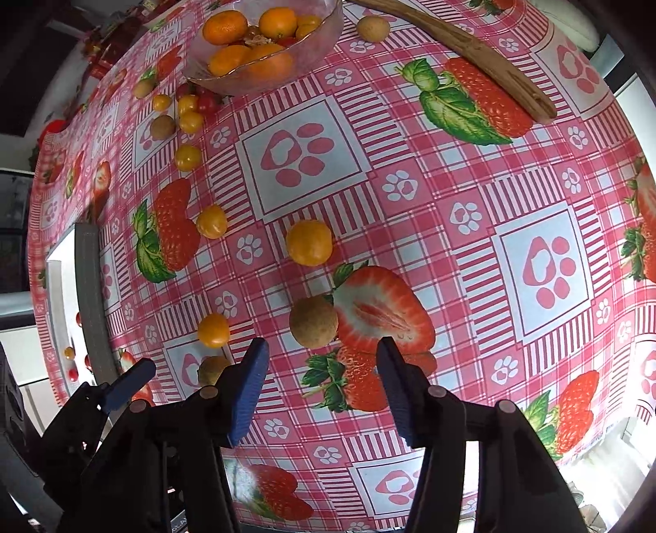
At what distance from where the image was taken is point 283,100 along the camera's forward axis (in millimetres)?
145

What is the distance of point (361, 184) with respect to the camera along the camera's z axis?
0.134 m

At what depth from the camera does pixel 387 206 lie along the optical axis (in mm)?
131

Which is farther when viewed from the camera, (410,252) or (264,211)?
(264,211)

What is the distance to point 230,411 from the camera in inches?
2.71

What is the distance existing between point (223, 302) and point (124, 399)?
11.5cm

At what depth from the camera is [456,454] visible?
0.152 feet

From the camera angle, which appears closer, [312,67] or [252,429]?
[312,67]

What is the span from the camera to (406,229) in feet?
0.424

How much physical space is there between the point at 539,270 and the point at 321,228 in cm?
13.3

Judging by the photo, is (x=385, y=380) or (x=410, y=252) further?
(x=410, y=252)

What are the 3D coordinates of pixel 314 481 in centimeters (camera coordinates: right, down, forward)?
(-0.6, 15.7, 15.1)

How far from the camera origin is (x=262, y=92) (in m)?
0.150

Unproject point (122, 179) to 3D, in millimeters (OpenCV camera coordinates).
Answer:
(-219, -110, 196)

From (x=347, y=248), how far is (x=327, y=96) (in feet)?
0.347

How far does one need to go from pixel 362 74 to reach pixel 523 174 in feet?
0.409

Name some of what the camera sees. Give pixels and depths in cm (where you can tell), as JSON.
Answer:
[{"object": "brown longan", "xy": [314, 322], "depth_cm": 12.4}, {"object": "wooden stick", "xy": [472, 53]}, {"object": "yellow tomato", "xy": [308, 242], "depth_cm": 12.4}]

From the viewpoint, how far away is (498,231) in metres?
0.116
